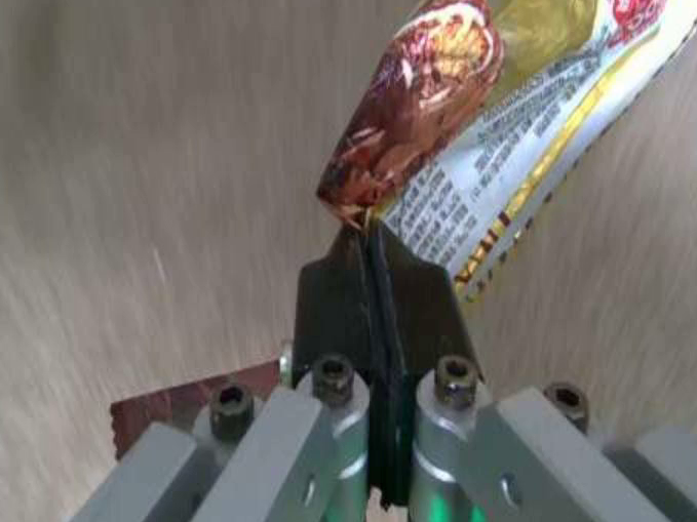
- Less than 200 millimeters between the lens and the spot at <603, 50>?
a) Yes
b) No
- a) Yes
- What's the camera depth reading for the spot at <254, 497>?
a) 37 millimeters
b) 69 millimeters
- b) 69 millimeters
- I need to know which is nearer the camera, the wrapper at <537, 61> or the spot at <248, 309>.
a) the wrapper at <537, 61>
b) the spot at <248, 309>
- a) the wrapper at <537, 61>
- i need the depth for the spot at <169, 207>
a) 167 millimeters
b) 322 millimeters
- a) 167 millimeters
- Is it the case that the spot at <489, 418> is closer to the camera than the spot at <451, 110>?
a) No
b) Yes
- b) Yes
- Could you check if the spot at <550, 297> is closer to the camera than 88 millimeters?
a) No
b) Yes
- a) No
